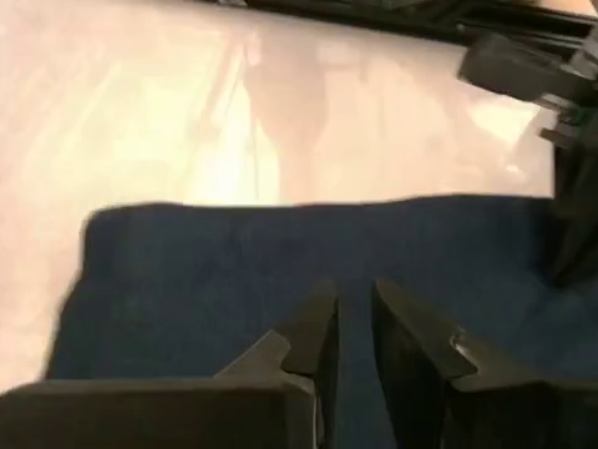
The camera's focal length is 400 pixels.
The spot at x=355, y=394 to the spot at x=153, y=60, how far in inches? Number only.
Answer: 12
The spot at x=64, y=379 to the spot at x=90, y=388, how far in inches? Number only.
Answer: 7
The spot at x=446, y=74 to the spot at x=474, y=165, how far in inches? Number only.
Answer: 5
